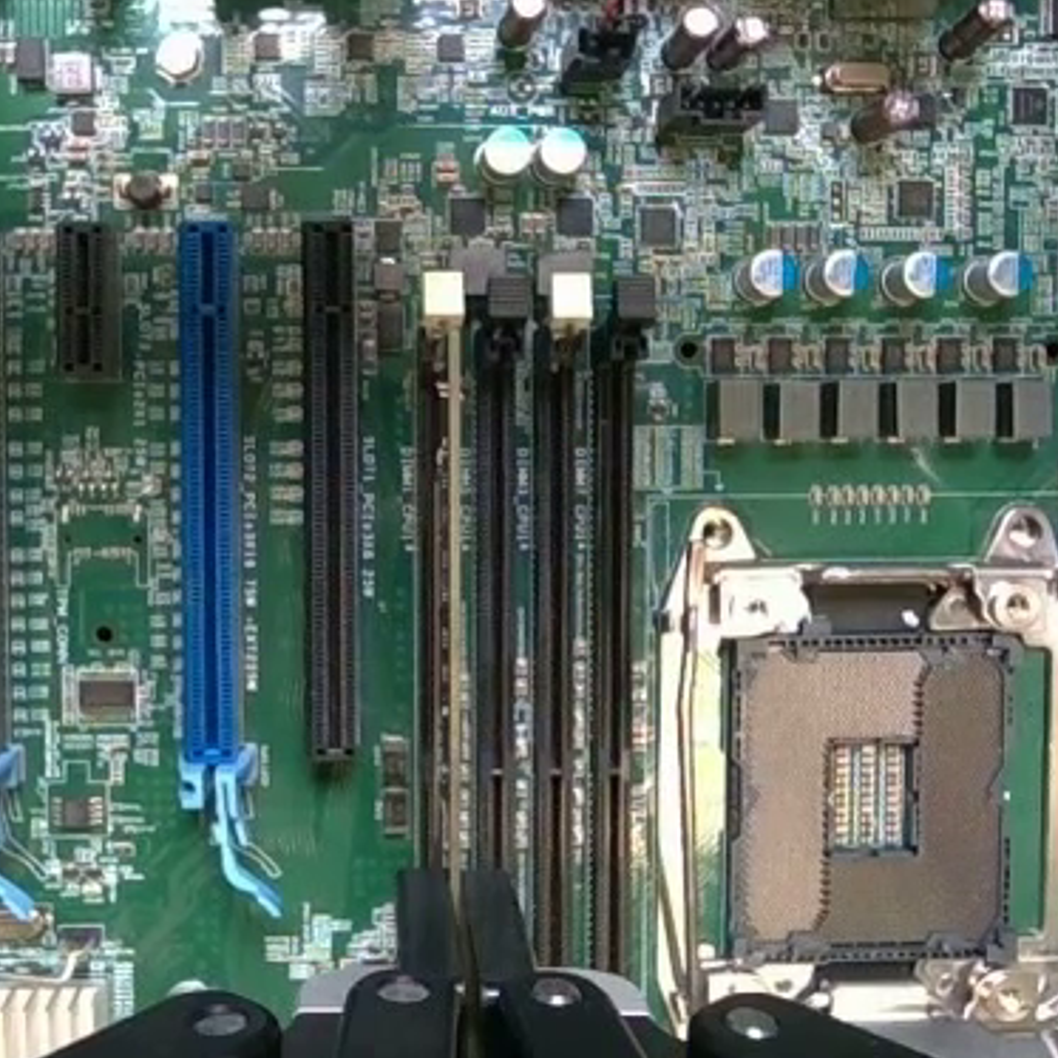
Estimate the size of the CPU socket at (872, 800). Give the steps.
Actual span: about 5.9 cm
Opposite edges: (872, 636), (872, 960)
Span in pixels = 960 - 636 = 324 px
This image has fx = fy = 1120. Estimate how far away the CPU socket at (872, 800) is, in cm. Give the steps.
Depth = focal length * actual span / span in pixels = 1120 * 5.9 / 324 = 20.4 cm
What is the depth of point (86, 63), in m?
0.19
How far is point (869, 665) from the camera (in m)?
0.20
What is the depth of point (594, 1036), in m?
0.09
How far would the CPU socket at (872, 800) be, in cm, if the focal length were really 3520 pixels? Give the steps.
Depth = focal length * actual span / span in pixels = 3520 * 5.9 / 324 = 64.1 cm
